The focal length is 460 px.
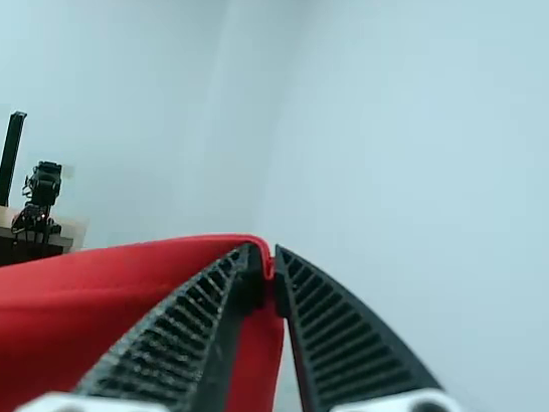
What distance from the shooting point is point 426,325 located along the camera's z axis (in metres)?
0.61

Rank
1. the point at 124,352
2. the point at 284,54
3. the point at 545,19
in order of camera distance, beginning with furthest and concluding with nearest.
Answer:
1. the point at 284,54
2. the point at 545,19
3. the point at 124,352

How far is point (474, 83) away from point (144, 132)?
0.89m

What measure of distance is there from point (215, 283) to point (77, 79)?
1.25 meters

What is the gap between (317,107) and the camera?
955 mm

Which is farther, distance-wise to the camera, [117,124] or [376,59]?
[117,124]

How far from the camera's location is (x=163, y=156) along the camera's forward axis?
49.86 inches

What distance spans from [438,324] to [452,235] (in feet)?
0.38

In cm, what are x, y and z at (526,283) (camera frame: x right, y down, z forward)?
(27.8, 8.6, 50.3)

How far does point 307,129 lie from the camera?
38.03 inches

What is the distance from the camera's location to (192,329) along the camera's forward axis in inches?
4.00

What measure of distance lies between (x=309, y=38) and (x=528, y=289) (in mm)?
747

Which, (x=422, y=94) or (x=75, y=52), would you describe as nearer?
(x=422, y=94)

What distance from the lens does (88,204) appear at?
4.028ft

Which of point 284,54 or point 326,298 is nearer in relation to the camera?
point 326,298

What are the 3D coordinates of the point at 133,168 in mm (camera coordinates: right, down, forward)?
(-385, -103, 1252)

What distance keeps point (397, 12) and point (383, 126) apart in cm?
21.2

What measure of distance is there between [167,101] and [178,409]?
1255mm

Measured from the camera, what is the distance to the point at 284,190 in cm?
99.2

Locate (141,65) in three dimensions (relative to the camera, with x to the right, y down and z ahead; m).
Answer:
(-0.360, -0.379, 1.244)

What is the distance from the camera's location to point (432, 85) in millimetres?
695

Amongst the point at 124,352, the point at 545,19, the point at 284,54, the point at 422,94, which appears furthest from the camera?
the point at 284,54

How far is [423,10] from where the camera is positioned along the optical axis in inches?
29.62
